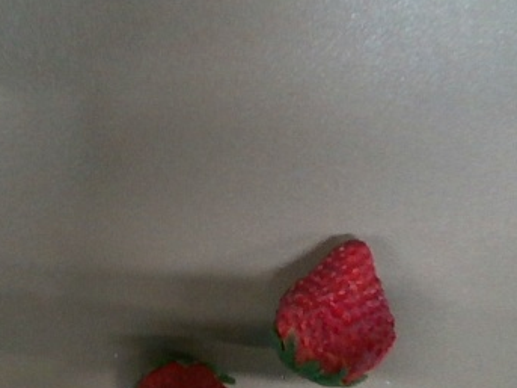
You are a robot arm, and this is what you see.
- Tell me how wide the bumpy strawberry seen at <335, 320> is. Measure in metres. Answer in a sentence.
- My estimate is 0.032 m.
